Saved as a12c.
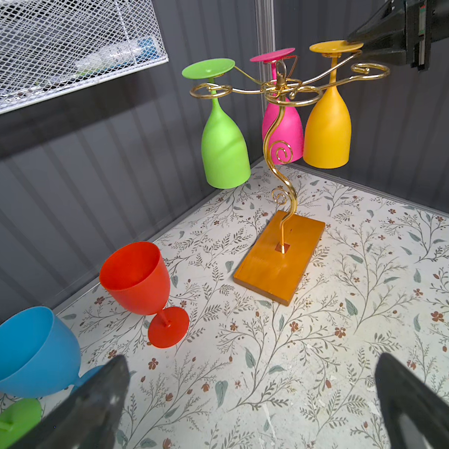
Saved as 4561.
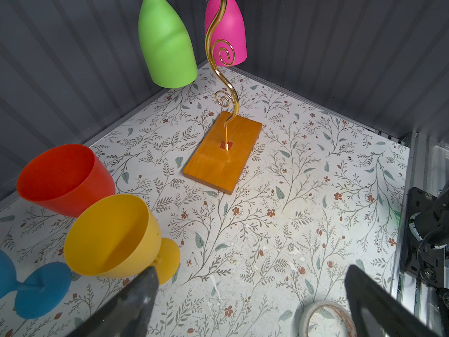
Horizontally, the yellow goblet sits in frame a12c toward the right.
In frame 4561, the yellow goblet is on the left.
